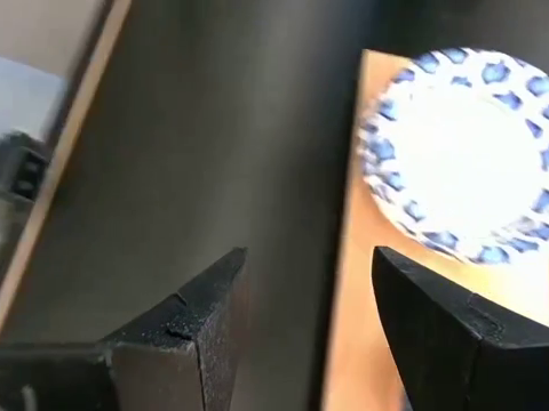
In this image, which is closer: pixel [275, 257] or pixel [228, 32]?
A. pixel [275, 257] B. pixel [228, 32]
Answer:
A. pixel [275, 257]
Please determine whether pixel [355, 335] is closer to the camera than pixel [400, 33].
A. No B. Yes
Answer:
B. Yes
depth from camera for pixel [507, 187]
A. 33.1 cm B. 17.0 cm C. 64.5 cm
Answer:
A. 33.1 cm
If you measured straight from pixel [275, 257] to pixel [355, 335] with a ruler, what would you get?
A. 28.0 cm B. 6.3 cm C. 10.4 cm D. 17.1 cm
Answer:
C. 10.4 cm
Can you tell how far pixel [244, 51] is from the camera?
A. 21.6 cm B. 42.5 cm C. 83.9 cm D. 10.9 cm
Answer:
B. 42.5 cm
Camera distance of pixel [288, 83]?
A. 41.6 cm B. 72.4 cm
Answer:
A. 41.6 cm
